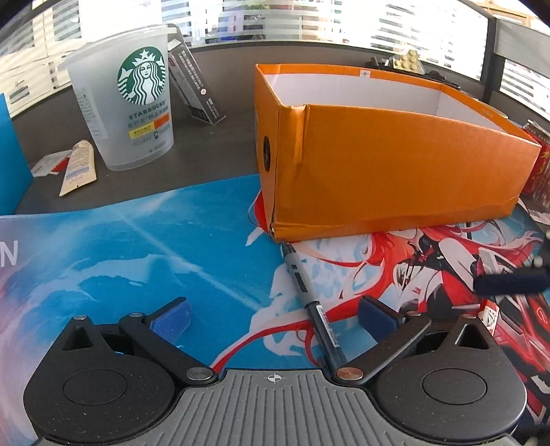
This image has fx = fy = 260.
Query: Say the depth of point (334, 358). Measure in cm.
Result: Roughly 12.4 centimeters from the viewpoint.
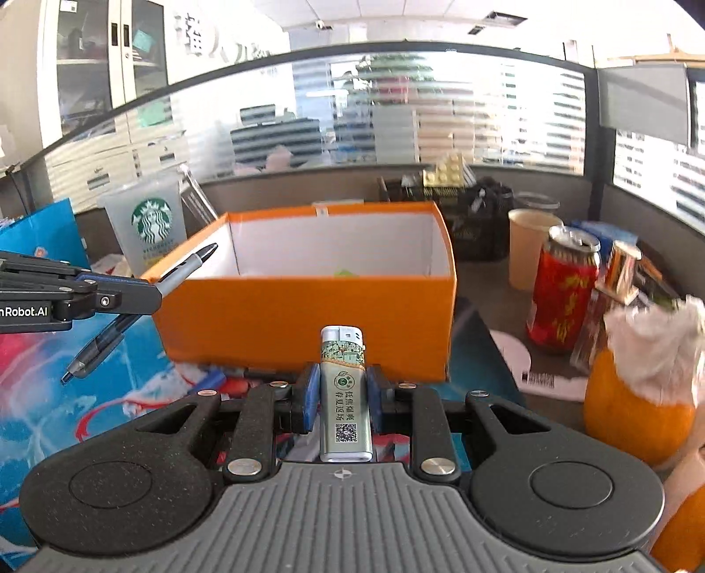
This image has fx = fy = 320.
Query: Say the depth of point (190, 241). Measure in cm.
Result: Roughly 35.9 centimeters from the viewpoint.
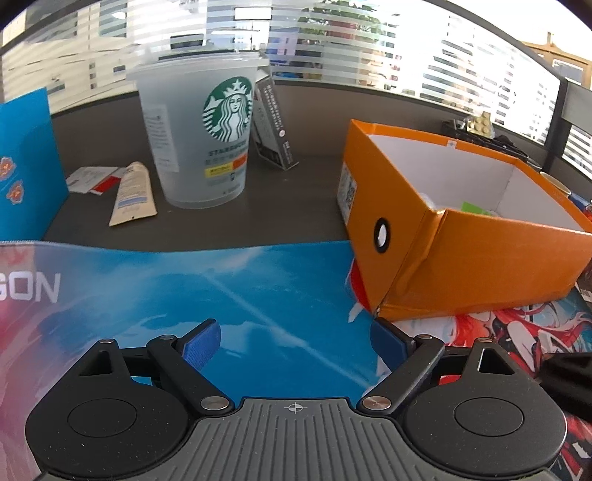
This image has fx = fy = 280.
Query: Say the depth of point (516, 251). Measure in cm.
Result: Roughly 15.9 centimeters from the viewpoint.
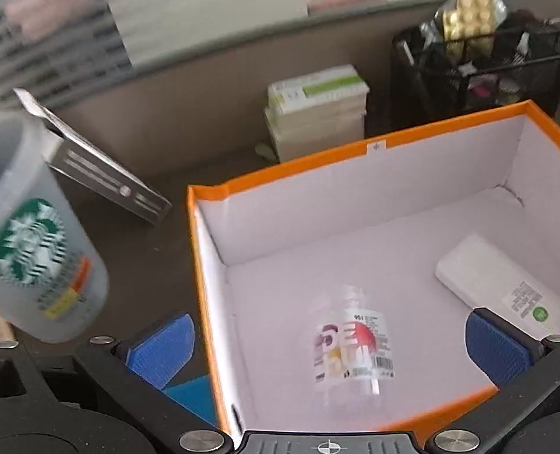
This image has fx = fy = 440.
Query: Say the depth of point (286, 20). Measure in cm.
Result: Roughly 39.5 centimeters from the viewpoint.
